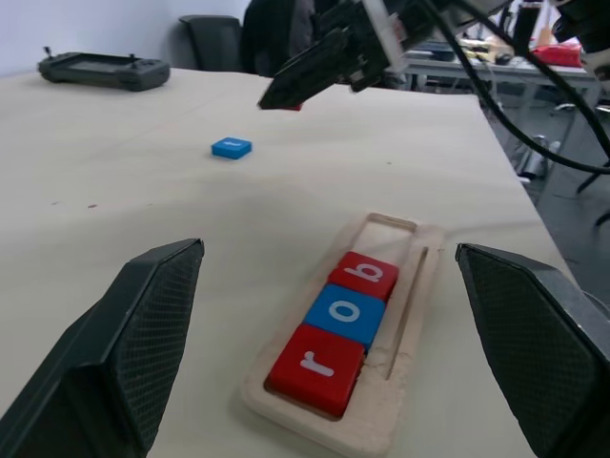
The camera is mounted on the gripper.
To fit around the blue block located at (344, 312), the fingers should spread 0.034 m.
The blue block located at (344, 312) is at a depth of 0.185 m.
